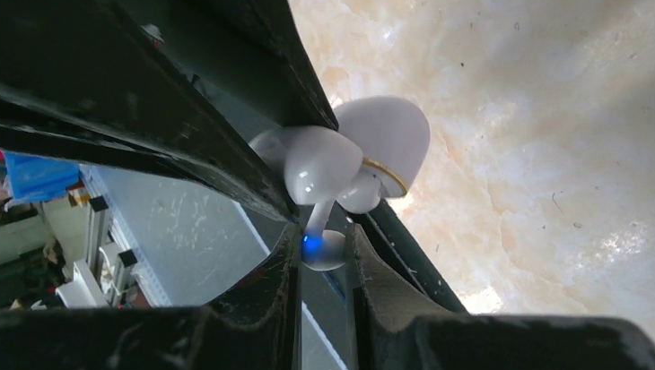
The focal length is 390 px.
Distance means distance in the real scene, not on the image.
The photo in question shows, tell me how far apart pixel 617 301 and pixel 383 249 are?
0.478ft

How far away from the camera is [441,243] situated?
0.822 ft

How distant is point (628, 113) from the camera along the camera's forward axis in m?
0.161

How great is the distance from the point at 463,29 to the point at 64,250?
22.254 feet

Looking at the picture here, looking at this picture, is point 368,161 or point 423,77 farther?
point 423,77

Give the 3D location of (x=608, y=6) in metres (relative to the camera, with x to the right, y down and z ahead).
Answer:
(0.117, -0.074, 0.155)

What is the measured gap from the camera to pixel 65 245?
556.8cm

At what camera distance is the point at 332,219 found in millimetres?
316

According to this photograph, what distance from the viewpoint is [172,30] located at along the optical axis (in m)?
0.099

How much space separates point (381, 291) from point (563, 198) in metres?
0.152

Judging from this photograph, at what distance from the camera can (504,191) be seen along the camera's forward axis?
211mm

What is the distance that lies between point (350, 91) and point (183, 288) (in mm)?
456

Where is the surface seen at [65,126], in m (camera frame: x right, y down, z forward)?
(-0.053, -0.012, 0.079)

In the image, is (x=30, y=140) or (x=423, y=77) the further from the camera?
(x=423, y=77)

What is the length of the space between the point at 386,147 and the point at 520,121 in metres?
0.116

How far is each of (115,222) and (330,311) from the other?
0.550m

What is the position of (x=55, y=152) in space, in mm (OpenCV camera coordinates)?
(-66, -8, 95)

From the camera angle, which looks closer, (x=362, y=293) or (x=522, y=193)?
(x=362, y=293)

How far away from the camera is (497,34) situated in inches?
7.39

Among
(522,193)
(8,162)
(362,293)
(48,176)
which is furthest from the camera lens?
(48,176)

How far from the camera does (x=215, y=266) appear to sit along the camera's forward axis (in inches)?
19.19

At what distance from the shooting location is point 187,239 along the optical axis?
0.519 meters

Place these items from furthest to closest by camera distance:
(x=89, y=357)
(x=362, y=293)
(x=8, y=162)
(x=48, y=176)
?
(x=48, y=176) → (x=8, y=162) → (x=362, y=293) → (x=89, y=357)
